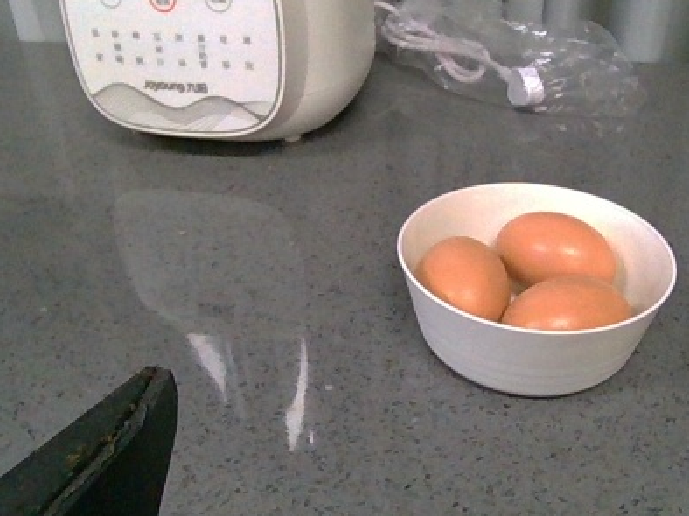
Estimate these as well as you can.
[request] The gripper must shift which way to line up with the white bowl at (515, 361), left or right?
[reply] Right.
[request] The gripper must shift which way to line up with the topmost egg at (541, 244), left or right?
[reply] Right.
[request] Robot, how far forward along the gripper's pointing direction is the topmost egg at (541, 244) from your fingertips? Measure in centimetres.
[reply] 20 cm.
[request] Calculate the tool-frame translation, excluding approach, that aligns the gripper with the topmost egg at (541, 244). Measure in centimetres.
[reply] Right 6 cm, then down 10 cm.
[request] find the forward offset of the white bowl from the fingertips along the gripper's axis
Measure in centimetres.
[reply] 13 cm.
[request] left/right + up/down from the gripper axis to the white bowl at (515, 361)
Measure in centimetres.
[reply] Right 4 cm, then down 11 cm.
